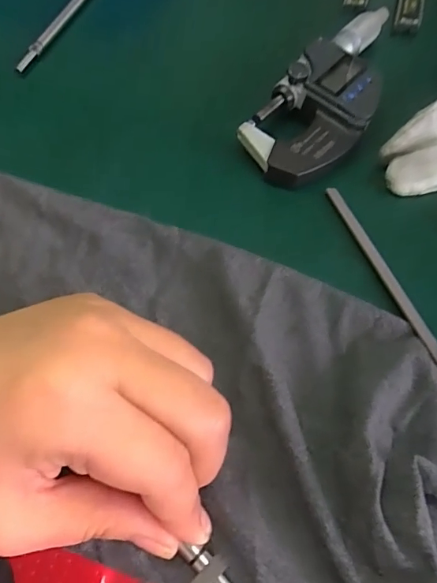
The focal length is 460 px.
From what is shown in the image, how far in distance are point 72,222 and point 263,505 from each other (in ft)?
0.482

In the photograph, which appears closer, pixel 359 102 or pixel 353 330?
pixel 353 330

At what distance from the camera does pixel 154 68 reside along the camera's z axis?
0.495 metres

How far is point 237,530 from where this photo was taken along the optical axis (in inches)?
6.03

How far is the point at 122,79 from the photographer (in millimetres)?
510

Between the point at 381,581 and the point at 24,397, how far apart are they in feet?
0.410

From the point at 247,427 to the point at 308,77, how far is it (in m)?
0.189

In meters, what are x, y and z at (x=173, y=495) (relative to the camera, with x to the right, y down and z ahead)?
(-0.013, 0.058, 0.129)

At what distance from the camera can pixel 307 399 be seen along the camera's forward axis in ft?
0.595

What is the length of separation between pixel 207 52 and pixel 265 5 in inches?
3.60

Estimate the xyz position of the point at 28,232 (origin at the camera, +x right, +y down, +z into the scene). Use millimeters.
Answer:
(-91, -28, 213)

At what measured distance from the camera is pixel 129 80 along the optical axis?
51.3 centimetres

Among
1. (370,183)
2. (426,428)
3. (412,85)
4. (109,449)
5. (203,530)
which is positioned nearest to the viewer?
(109,449)

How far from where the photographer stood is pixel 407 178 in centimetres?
24.0

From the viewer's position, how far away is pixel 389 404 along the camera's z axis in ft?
0.575

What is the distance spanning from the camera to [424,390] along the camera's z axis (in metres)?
0.183

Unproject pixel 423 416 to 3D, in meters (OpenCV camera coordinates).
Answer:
(0.077, 0.047, 0.179)

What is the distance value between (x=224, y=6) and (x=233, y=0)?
1.3 centimetres

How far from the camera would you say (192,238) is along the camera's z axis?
0.696 ft

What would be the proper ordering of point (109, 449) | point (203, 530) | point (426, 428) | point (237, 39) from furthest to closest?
point (237, 39)
point (426, 428)
point (203, 530)
point (109, 449)

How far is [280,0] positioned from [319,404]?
35.5cm

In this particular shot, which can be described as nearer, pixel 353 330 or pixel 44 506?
pixel 44 506

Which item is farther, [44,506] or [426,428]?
[426,428]
